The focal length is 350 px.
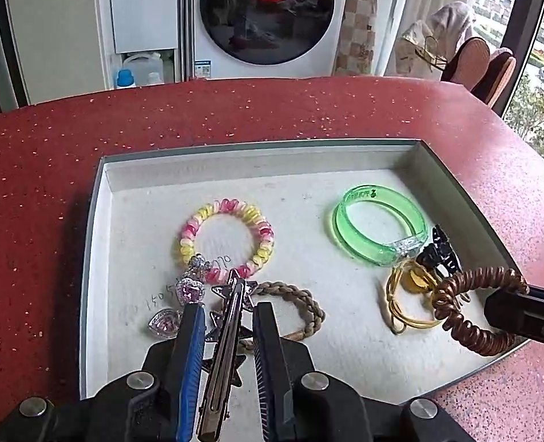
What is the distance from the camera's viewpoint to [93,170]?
28.7 centimetres

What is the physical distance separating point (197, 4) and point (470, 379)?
4.097ft

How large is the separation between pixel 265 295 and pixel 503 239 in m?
0.248

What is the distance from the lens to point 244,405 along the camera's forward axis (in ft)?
0.562

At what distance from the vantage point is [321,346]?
0.659 ft

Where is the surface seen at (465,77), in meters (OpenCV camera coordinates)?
(0.582, -0.415, 0.866)

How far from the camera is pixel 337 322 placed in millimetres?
213

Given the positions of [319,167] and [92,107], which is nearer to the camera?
[319,167]

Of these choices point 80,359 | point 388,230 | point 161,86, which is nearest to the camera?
point 80,359

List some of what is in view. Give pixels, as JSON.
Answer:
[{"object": "pink-yellow bead bracelet", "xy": [225, 238]}, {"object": "star hair clip", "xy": [225, 340]}, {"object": "green bangle", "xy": [377, 229]}, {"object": "brown coil hair tie", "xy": [465, 307]}, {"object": "braided brown band", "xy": [305, 304]}, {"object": "yellow tie", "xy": [404, 297]}]

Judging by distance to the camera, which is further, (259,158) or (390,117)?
(390,117)

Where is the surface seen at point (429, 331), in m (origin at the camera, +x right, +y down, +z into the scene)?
(0.109, 0.074, 0.217)

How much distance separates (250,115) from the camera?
1.240 ft

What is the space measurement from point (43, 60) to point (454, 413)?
112.0 centimetres

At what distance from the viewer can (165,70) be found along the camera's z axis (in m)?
1.219

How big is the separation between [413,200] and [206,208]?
0.617ft

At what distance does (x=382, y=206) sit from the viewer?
0.295 metres

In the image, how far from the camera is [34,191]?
0.262 meters
